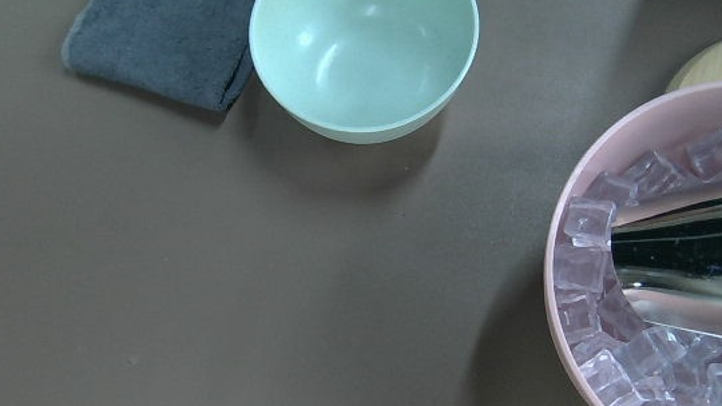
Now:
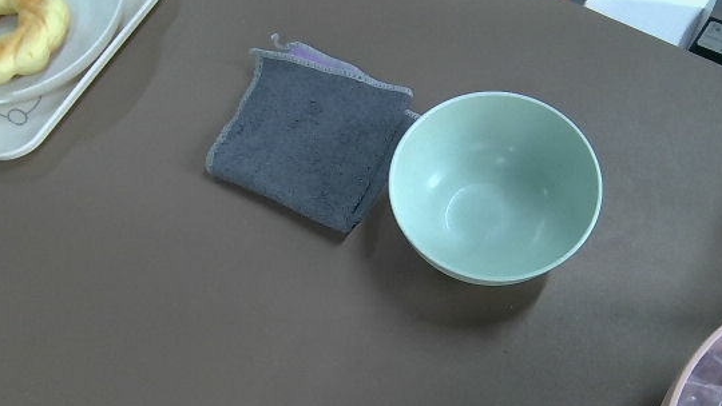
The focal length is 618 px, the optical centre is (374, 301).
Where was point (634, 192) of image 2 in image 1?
[525, 30]
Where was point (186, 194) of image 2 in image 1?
[48, 95]
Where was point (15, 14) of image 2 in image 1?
out of view
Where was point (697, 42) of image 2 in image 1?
out of view
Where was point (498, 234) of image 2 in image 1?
[383, 91]
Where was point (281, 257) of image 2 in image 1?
[158, 148]
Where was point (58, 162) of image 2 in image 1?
out of view
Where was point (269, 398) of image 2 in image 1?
[163, 296]
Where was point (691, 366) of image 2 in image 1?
[572, 186]
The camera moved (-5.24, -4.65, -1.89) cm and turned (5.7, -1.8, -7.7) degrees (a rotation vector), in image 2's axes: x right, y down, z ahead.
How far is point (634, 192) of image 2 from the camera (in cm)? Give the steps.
Same point in image 1: (525, 30)
Lens distortion: small
With the camera's turn undone = (525, 30) rotated by (-5.7, 1.8, 7.7) degrees = (570, 121)
Parallax in y = 121 - 192 = -71 px
Pixels from centre = 121 - 301 = -180 px
Depth = (focal length · move down - pixels from centre · move ahead) / parallax = (618 · (-4.65) - (-180) · (-1.89)) / (-71) = (-2873.7 - 340.2) / (-71) = -3213.9 / (-71) = 45.3 cm
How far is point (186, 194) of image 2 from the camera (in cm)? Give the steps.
Same point in image 1: (48, 95)
Lens distortion: small
With the camera's turn undone = (48, 95) rotated by (-5.7, 1.8, 7.7) degrees = (107, 125)
Parallax in x = 107 - 186 = -79 px
Pixels from centre = 107 - 374 = -267 px
Depth = (focal length · move right - pixels from centre · move ahead) / parallax = (618 · (-5.24) - (-267) · (-1.89)) / (-79) = (-3238.32 - 504.63) / (-79) = -3742.95 / (-79) = 47.4 cm
